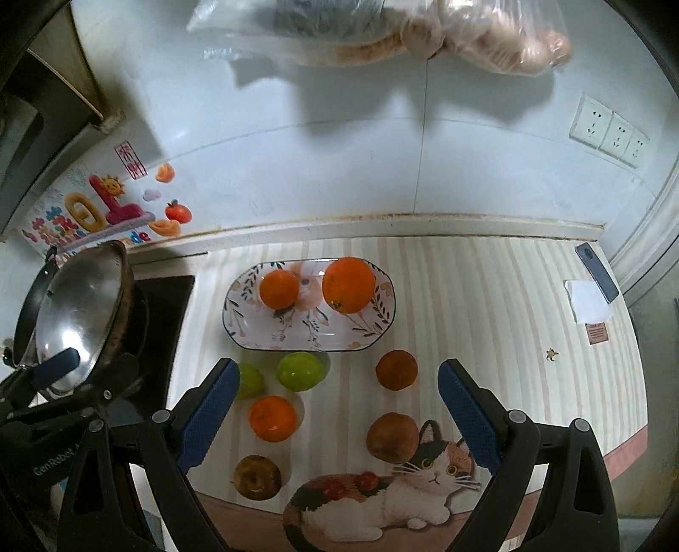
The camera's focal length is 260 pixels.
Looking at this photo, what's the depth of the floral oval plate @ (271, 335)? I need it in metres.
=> 0.397 m, roughly.
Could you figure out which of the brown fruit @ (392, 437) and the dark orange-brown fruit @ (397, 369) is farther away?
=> That would be the dark orange-brown fruit.
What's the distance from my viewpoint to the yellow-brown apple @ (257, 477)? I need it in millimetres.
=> The depth is 251 mm.
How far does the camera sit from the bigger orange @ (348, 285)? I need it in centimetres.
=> Estimated at 35.0 cm.
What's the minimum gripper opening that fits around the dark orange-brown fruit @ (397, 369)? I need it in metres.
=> Looks like 0.055 m.
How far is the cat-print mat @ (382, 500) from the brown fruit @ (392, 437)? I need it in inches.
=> Roughly 4.3 in.
